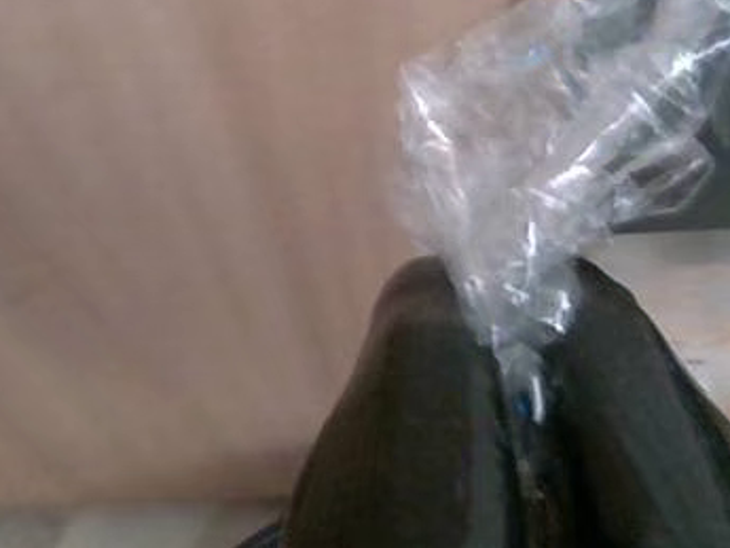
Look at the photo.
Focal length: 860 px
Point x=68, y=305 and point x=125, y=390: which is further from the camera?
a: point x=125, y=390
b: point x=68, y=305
a: point x=125, y=390
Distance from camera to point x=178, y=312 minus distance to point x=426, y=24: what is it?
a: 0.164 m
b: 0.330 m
a: 0.164 m
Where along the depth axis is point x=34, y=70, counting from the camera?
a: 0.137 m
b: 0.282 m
b: 0.282 m
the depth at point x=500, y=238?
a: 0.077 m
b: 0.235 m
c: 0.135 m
a: 0.077 m
